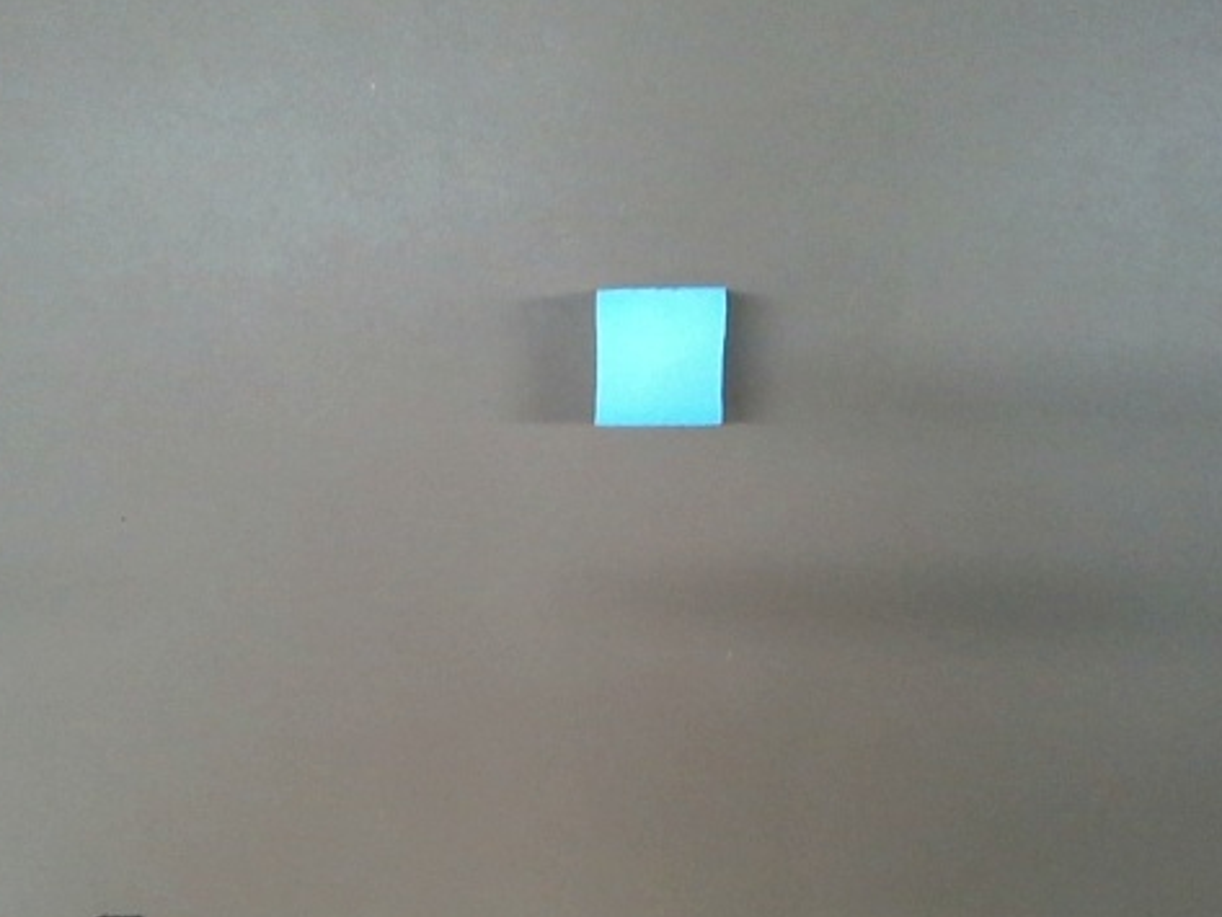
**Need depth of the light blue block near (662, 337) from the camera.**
45.5 cm

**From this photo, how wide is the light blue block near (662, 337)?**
5.6 cm

